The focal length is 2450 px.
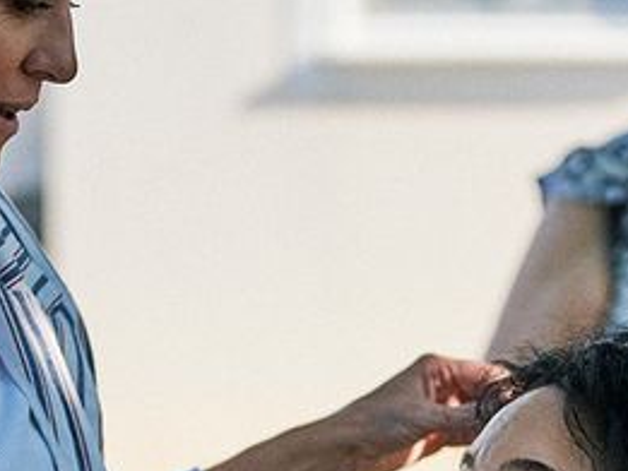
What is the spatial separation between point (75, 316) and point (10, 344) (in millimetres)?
152

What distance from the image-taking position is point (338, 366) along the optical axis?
825 centimetres

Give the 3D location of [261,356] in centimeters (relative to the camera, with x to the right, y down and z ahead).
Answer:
(-18, 41, 829)

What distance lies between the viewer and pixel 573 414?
85.1 inches

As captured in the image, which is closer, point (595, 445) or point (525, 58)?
point (595, 445)

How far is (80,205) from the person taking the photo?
328 inches

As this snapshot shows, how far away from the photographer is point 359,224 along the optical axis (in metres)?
8.25

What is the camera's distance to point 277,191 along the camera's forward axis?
27.2 ft

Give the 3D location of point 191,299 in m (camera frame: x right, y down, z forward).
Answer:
(-0.41, 0.21, 8.32)

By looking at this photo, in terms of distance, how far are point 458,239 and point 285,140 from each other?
674mm

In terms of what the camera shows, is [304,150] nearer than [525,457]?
No

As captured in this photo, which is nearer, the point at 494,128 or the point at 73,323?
the point at 73,323

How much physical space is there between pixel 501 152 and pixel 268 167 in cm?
79

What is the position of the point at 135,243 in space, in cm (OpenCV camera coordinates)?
(-60, 3, 830)

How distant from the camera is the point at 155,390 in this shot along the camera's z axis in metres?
8.32

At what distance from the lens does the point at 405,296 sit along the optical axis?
8.22 m

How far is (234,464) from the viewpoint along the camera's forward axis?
95.8 inches

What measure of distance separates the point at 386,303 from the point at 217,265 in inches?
23.1

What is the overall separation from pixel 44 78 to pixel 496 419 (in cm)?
52

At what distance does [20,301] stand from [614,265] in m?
1.38

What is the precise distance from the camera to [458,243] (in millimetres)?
8206
